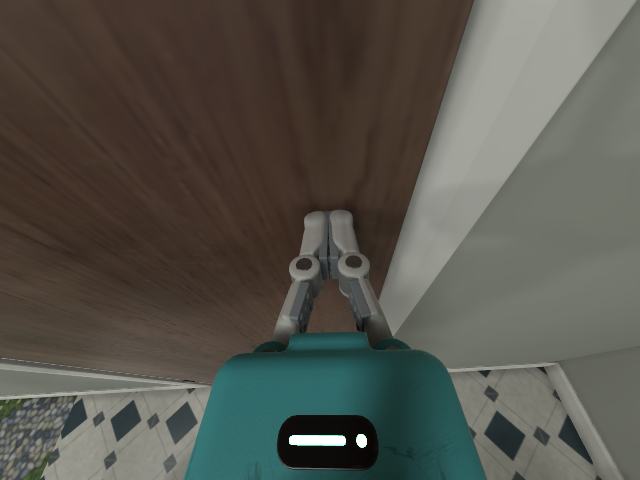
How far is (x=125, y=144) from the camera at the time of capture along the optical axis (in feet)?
0.299

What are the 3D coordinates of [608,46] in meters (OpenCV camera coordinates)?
(0.115, -0.077, 0.094)

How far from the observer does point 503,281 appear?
289mm

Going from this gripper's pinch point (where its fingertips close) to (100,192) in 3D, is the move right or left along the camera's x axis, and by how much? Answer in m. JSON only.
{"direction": "left", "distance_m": 0.109}

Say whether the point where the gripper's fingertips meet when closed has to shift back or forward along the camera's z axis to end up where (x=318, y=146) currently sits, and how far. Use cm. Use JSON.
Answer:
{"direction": "back", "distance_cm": 2.8}

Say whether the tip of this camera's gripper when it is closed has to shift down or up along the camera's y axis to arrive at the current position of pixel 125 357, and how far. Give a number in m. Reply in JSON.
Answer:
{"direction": "down", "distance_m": 0.267}

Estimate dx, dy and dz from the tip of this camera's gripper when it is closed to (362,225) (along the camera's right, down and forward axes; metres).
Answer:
(0.019, -0.006, 0.014)

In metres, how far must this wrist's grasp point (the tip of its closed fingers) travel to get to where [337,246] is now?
0.018

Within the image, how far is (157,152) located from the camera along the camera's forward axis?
9.4 centimetres

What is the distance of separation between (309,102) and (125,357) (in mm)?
699

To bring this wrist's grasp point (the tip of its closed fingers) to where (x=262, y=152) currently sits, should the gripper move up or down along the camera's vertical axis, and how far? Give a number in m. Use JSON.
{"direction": "up", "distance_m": 0.032}

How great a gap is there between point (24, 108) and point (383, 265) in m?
0.186

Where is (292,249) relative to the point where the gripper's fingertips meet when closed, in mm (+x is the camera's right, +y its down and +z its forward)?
(-23, 9, 35)

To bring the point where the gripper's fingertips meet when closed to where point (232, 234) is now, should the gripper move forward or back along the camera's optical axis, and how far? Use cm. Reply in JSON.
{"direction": "forward", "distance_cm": 2.1}

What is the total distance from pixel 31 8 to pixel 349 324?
0.322m

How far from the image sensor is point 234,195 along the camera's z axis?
11.4 centimetres

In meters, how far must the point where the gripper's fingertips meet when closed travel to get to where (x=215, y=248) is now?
0.081

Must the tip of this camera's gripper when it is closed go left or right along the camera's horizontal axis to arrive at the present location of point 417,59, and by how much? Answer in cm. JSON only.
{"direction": "right", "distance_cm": 2.4}

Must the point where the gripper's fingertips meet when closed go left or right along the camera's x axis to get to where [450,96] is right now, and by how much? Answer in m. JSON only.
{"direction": "right", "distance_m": 0.049}

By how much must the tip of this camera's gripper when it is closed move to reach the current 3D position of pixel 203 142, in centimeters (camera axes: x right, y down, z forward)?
(-5.0, -3.5, -3.0)
